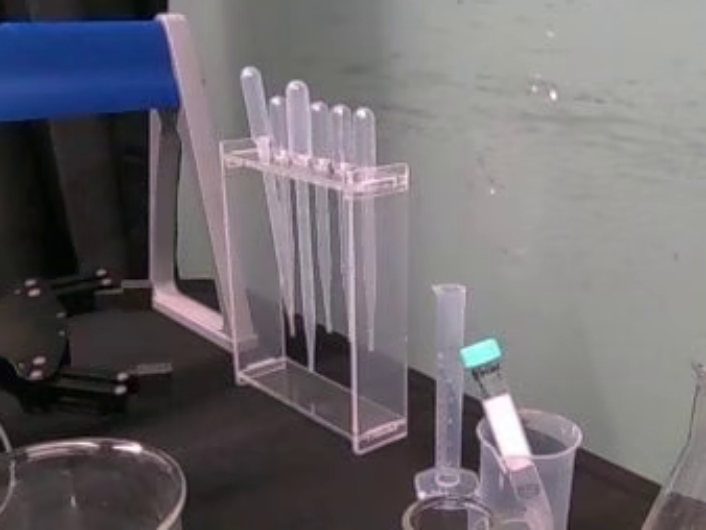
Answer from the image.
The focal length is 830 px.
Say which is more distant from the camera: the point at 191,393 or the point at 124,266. The point at 124,266
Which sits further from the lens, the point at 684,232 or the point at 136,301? The point at 684,232
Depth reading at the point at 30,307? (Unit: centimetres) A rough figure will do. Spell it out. Forty-seven centimetres
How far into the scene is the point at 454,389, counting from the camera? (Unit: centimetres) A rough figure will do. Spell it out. Forty-nine centimetres
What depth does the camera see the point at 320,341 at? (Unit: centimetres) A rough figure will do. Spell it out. Seventy-four centimetres
